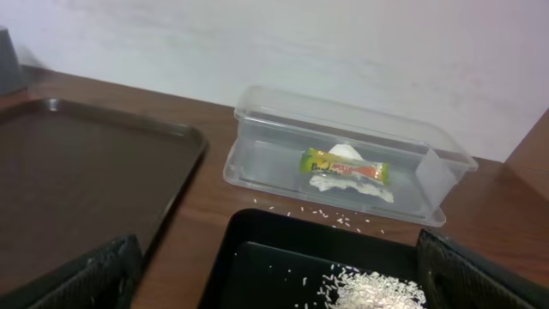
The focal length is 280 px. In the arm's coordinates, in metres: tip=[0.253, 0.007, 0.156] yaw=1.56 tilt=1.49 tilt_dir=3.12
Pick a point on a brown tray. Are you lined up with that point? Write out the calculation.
Brown tray: at (98, 163)
Spot straight below the gripper: below the picture
Offset right in the picture ≈ -0.212 m
Offset up in the picture ≈ 0.247 m
Picture right, in the arm's axes = (cos(yaw), sin(yaw)) = (cos(1.56), sin(1.56)) = (0.011, 1.000)
Picture up, in the arm's axes = (-sin(yaw), cos(yaw)) = (-1.000, 0.011)
Move = offset right × picture right + offset up × picture up = -0.212 × (0.011, 1.000) + 0.247 × (-1.000, 0.011) = (-0.249, -0.209) m
Goal = tip + move = (0.253, 0.007) + (-0.249, -0.209) = (0.004, -0.202) m
Distance to move = √((-0.249)² + (-0.209)²) = 0.325 m
Lined up (within 0.02 m)? 0.325 ≥ 0.02, so no
